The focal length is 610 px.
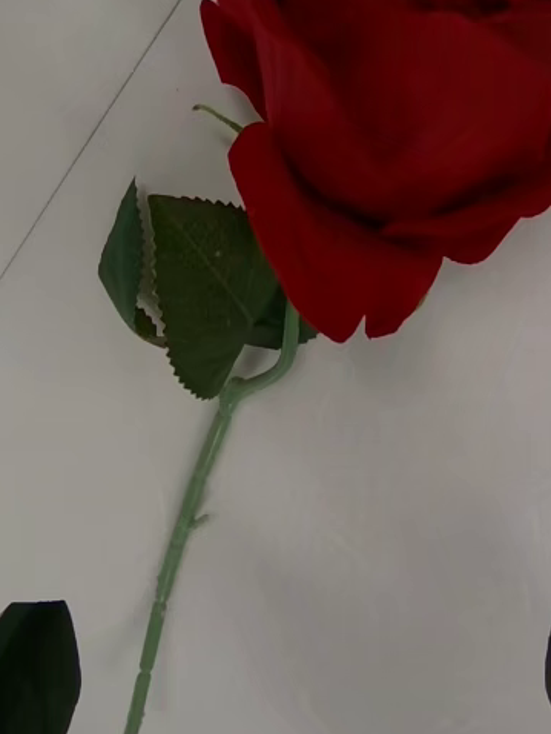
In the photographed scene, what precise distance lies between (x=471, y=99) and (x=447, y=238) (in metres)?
0.035

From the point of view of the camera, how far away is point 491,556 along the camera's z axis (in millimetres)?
203

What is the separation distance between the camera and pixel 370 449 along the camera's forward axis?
7.71 inches

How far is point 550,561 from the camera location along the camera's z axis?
0.198 meters

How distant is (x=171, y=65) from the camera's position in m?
0.157

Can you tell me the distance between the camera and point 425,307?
17.0 cm

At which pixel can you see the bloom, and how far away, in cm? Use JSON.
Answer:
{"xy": [398, 86], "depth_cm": 9.0}

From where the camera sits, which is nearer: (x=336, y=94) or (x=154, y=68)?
(x=336, y=94)

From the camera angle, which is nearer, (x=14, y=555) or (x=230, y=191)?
(x=230, y=191)

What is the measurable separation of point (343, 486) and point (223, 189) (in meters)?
0.104

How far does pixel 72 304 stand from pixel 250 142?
0.112 meters

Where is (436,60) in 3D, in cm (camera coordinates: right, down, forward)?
(2.4, -4.5, 8.5)

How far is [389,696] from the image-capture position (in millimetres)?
246

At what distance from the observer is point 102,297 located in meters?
0.195

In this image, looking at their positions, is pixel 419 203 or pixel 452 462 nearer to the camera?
pixel 419 203

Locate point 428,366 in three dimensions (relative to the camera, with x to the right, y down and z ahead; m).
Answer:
(0.045, 0.000, 0.178)

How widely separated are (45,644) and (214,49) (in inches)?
4.98

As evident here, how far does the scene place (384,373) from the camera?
0.599 ft
